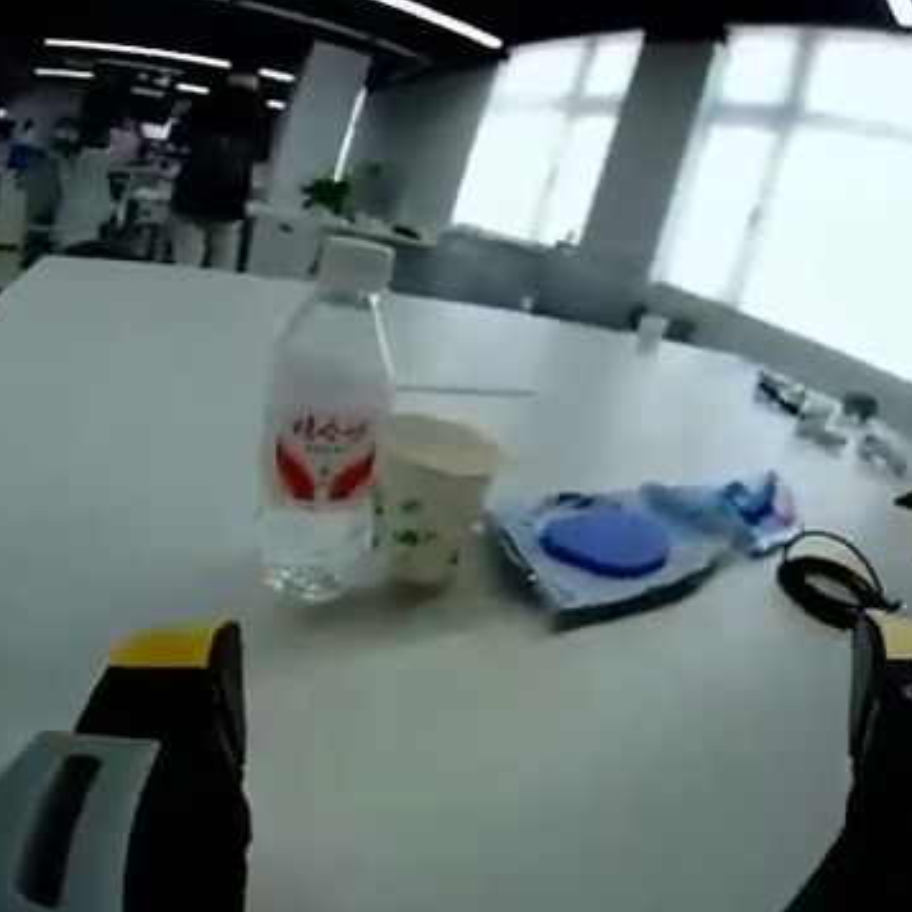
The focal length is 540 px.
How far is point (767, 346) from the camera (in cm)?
251.1
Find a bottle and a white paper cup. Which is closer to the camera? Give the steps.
Bottle: at (333, 371), depth ≈ 21.3 cm
White paper cup: at (422, 547), depth ≈ 27.3 cm
Depths: 21.3 < 27.3
Closer: bottle
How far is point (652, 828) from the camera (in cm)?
16.6
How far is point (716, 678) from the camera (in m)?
0.272
